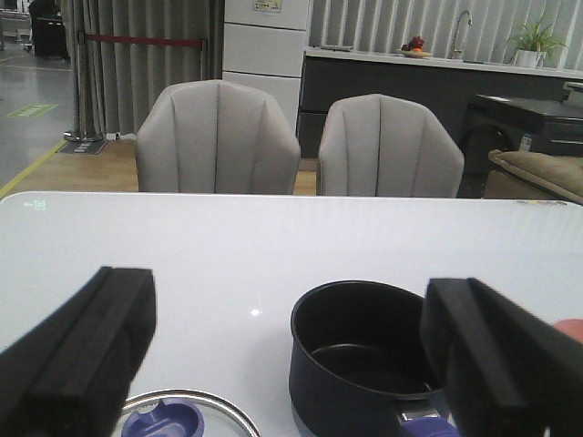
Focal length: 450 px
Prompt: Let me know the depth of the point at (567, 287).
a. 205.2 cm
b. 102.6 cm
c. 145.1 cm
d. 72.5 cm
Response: d

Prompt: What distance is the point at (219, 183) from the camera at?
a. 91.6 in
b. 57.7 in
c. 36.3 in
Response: b

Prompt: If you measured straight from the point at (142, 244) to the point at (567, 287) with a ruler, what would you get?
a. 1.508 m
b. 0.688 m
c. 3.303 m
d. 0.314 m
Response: b

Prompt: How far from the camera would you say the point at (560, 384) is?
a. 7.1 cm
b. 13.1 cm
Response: a

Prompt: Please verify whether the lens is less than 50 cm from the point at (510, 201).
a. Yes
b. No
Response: b

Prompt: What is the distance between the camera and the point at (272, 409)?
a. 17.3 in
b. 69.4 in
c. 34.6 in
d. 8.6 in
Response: a

